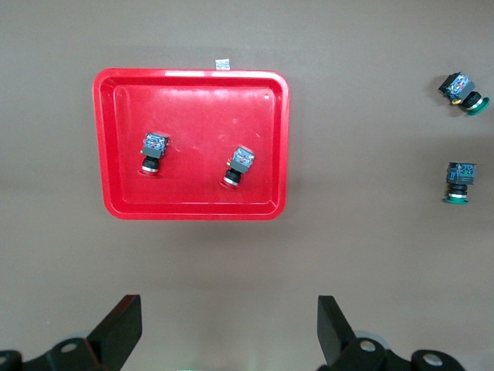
Quick one: lateral offset from the jaws to the red tray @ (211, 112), in inches? Answer in a sentence.
The left/right displacement of the red tray relative to the tool tip is 2.3 inches left.
As viewed from the wrist camera, by how much is the red tray above or below the gripper's line, in inches? Answer in a sentence.
According to the wrist camera, the red tray sits relative to the claw's center line at 6.5 inches up.
What is the depth gap between the gripper fingertips and the red tray, along the approach direction only, in inches? Answer in a sentence.
Only counting the approach direction, the red tray is forward of the fingertip plane by 15.3 inches.
